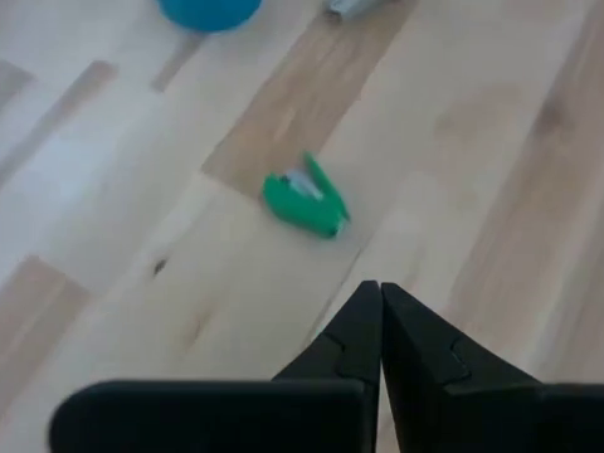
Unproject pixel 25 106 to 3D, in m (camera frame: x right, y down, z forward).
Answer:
(-0.143, -0.063, 0.227)

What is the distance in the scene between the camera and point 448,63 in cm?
21.5

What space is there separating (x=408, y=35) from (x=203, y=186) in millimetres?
138

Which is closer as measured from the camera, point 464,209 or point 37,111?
point 464,209

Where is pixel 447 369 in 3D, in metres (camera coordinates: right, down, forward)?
(0.022, 0.022, 0.060)

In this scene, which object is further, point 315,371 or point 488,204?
point 488,204

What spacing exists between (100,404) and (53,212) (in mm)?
199

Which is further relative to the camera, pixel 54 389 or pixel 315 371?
pixel 54 389

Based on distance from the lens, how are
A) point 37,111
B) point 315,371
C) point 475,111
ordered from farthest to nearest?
point 37,111, point 475,111, point 315,371

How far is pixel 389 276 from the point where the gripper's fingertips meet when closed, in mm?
78

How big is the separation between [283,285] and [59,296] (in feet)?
0.33

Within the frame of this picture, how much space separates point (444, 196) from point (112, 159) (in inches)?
6.49

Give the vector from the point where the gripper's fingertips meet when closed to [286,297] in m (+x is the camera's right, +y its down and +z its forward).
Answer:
(-0.028, 0.013, 0.077)

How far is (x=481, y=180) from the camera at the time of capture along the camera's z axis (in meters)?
0.19

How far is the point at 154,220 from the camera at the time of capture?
0.660 feet

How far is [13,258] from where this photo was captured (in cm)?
20.1

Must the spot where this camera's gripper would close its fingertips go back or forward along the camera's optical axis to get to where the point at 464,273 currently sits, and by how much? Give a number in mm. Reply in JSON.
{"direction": "forward", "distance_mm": 73}

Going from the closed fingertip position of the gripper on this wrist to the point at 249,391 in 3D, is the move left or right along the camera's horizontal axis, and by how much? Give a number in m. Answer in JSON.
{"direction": "left", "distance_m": 0.026}

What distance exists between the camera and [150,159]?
211 mm

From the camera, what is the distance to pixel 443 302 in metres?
0.18

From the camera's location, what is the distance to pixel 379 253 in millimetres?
186

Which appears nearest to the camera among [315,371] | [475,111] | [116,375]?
[315,371]

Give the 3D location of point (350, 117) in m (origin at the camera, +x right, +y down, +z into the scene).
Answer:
(0.025, -0.056, 0.210)

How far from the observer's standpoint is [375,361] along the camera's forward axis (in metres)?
0.07

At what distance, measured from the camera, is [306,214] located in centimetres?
17.9

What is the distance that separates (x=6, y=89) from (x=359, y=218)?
198 millimetres
